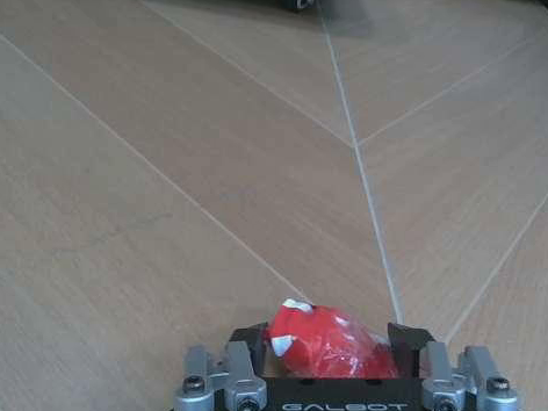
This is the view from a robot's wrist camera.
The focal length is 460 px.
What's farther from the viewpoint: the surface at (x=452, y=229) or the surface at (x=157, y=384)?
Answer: the surface at (x=452, y=229)
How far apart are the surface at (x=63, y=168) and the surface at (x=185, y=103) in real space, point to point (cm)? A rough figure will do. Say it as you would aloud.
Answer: eleven centimetres
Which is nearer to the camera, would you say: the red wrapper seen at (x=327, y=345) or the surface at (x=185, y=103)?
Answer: the red wrapper seen at (x=327, y=345)
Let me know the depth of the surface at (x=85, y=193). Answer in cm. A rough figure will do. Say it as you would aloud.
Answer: twenty-eight centimetres
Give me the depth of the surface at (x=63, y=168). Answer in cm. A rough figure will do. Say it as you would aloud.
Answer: twenty-nine centimetres
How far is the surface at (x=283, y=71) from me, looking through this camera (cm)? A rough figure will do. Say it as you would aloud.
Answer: forty-three centimetres
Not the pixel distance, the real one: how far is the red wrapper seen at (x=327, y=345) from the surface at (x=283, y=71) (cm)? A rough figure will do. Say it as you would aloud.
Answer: thirty centimetres
